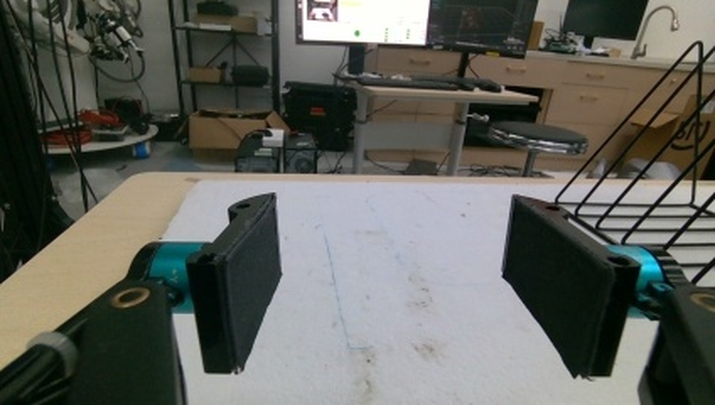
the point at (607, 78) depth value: 8.7 ft
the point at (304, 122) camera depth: 9.2 ft
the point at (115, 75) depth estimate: 9.0 ft
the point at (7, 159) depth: 3.0 ft
